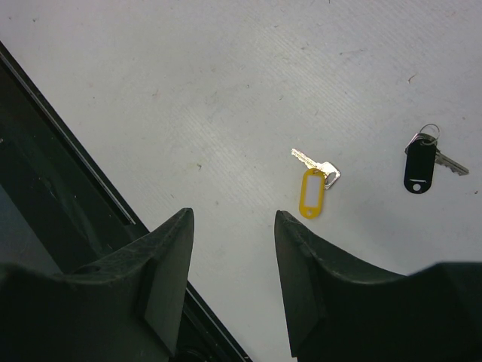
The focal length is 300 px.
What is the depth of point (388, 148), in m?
0.270
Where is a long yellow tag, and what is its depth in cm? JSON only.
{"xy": [313, 177], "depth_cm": 28.4}
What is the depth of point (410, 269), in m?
0.270
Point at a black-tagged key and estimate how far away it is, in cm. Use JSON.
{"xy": [420, 154], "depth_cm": 26.0}
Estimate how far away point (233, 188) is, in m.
0.324
